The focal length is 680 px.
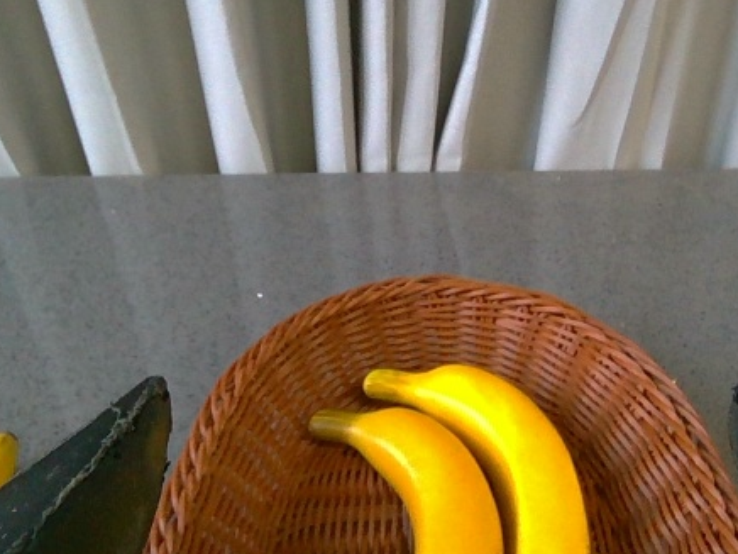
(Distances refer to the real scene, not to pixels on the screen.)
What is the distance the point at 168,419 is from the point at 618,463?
292 mm

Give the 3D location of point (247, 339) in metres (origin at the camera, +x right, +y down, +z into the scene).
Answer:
(-0.084, 0.043, 0.475)

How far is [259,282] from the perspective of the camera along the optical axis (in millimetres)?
529

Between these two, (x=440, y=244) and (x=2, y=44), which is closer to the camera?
(x=440, y=244)

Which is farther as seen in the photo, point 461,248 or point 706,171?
point 706,171

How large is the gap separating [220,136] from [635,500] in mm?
505

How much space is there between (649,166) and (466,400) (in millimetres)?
425

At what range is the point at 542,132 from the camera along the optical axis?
0.636 m

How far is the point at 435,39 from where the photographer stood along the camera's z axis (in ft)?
1.900

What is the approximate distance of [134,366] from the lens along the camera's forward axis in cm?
45.8

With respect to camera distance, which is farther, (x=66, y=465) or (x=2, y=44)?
(x=2, y=44)

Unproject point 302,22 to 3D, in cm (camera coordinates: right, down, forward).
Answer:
(-6.2, -23.5, 61.6)

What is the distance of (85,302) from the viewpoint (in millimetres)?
518

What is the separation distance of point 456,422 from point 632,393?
0.296ft

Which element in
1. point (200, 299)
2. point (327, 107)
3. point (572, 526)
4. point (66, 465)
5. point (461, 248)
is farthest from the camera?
point (327, 107)

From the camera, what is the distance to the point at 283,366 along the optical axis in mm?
371

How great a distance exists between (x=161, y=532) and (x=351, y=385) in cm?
14.5

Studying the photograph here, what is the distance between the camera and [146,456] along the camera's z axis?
0.092 metres

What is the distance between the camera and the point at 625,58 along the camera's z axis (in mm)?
563

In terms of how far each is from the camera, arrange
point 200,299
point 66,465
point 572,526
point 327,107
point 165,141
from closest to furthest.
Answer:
1. point 66,465
2. point 572,526
3. point 200,299
4. point 327,107
5. point 165,141

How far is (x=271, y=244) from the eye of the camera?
1.877 ft

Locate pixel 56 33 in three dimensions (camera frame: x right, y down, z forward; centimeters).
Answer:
(-28.0, -21.9, 60.3)

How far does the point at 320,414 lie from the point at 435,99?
0.361m
